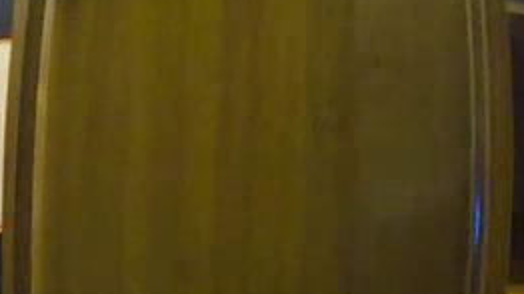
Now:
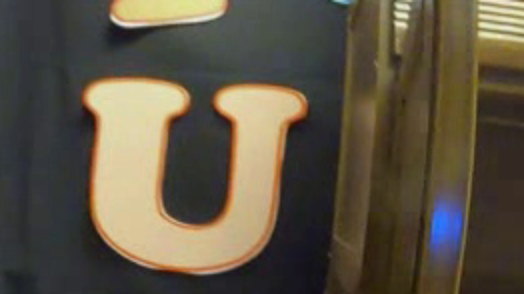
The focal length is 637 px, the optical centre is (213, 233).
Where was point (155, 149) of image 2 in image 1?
out of view
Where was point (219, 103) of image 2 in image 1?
out of view
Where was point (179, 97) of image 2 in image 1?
out of view
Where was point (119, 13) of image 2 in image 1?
out of view
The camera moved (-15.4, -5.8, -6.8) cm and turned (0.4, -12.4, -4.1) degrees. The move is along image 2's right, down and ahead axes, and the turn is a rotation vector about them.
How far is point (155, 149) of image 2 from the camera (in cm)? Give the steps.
Same point in image 1: out of view, so can't triangulate
Estimated depth ≈ 95.7 cm
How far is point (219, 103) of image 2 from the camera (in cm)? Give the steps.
Same point in image 1: out of view, so can't triangulate
Estimated depth ≈ 93.8 cm
